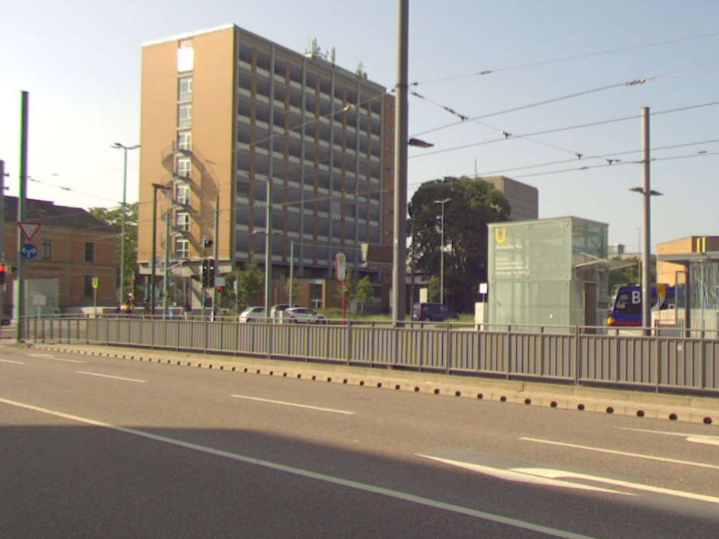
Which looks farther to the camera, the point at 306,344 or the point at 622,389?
the point at 306,344

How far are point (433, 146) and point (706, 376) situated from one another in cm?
771

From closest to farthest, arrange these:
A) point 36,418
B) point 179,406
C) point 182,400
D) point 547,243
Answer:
point 36,418
point 179,406
point 182,400
point 547,243

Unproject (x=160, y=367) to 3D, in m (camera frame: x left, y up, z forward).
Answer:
(4.93, -2.42, 20.45)

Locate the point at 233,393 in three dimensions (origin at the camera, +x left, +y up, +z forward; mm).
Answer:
(2118, -2067, 13744)

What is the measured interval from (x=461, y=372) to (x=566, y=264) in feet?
41.2

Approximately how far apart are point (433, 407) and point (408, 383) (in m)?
2.67

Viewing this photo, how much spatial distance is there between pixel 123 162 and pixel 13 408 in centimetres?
5915

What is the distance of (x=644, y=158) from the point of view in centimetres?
2260

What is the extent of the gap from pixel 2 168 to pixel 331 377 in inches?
901

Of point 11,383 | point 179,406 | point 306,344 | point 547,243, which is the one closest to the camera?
point 179,406

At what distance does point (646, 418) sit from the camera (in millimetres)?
10691

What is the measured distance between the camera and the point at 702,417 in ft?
32.3

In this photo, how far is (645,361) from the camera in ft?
36.8

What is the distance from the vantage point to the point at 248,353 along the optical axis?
62.7ft

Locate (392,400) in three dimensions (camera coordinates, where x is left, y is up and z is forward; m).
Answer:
(-0.57, -2.09, 12.77)

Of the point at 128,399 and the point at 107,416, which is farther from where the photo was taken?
the point at 128,399

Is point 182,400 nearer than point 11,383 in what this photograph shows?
Yes

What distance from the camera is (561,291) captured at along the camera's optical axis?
25.3 meters

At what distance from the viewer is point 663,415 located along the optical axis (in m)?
10.3

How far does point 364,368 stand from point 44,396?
19.8 ft

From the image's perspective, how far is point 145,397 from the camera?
12.8 metres

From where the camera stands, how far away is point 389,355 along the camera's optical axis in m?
15.4
